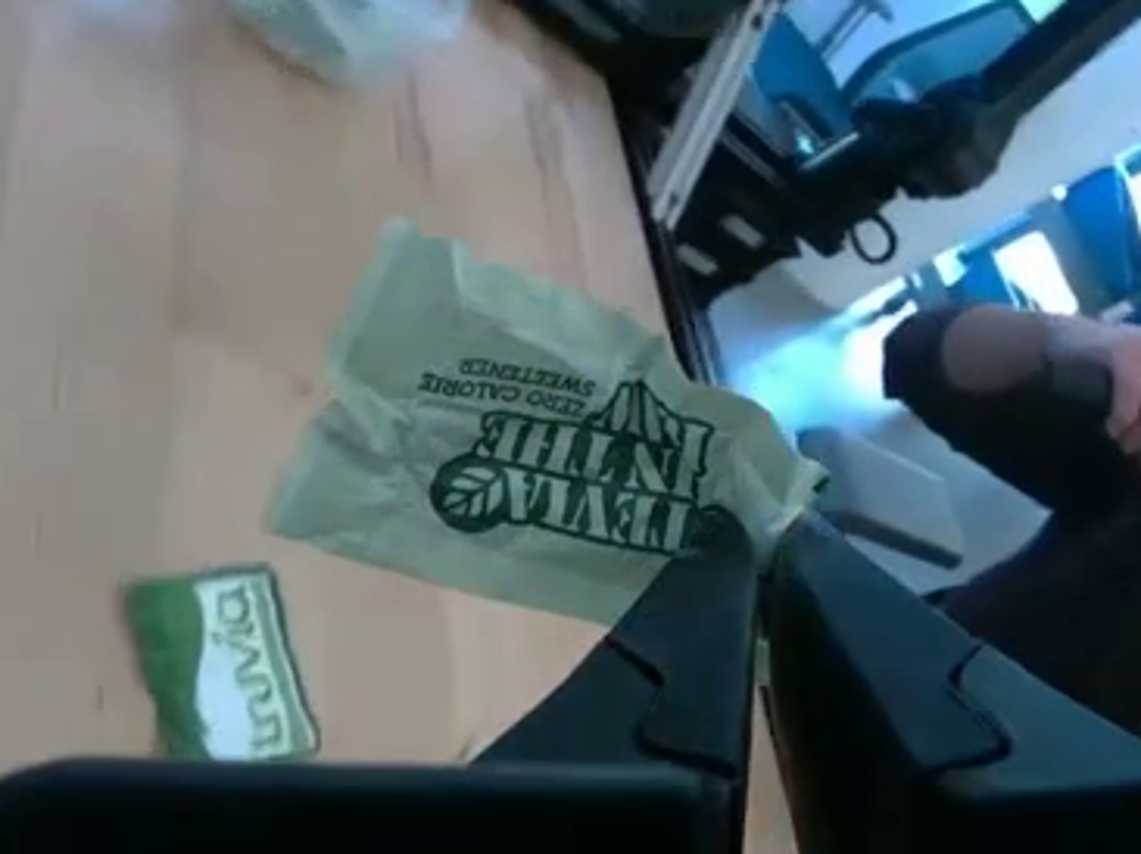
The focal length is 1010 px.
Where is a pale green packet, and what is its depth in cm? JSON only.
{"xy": [528, 437], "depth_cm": 11.0}
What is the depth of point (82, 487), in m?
0.240
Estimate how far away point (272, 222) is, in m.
0.337
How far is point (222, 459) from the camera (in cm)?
27.6
